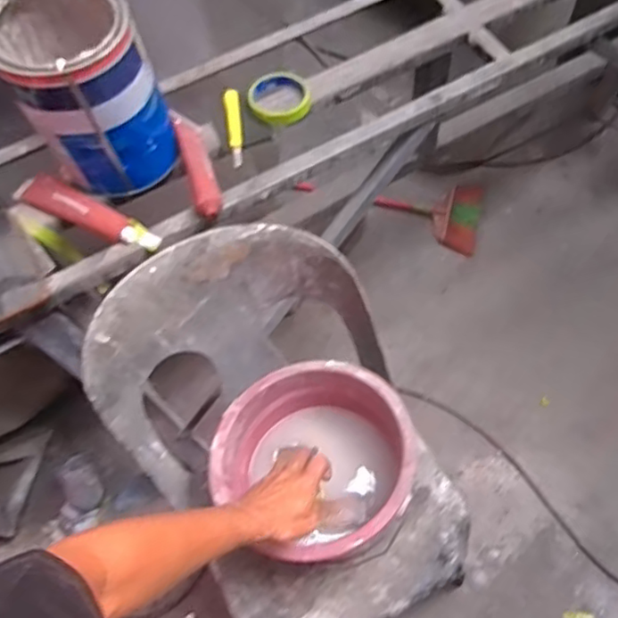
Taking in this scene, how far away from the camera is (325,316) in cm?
171.1

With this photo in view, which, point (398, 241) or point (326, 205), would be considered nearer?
point (326, 205)

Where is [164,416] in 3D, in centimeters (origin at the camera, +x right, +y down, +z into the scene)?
(-28.1, 21.9, 122.8)

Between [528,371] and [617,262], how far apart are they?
0.45m

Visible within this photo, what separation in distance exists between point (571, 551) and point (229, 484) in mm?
916

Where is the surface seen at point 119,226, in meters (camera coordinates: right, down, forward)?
(-0.253, -0.109, 0.872)

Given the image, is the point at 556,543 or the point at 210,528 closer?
the point at 210,528

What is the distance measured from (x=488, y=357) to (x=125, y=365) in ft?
3.49

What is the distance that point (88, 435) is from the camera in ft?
5.28

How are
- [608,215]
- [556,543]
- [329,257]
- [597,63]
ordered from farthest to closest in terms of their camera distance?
1. [608,215]
2. [597,63]
3. [556,543]
4. [329,257]

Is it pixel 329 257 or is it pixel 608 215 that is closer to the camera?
pixel 329 257

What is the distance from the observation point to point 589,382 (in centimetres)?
148.1

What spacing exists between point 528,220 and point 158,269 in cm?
132.3

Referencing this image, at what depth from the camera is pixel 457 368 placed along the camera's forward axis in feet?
5.22

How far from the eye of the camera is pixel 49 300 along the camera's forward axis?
2.724 feet

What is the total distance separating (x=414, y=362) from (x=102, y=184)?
3.130 feet

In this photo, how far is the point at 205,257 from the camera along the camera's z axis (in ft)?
2.72

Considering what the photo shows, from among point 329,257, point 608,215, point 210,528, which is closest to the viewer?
point 210,528

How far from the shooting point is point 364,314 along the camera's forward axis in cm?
91.7

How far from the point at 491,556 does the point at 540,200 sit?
1.10 meters

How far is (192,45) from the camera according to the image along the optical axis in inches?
39.09

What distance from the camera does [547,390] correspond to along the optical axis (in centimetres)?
150.9

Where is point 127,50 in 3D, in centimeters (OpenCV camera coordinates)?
(-20.3, -29.5, 74.6)
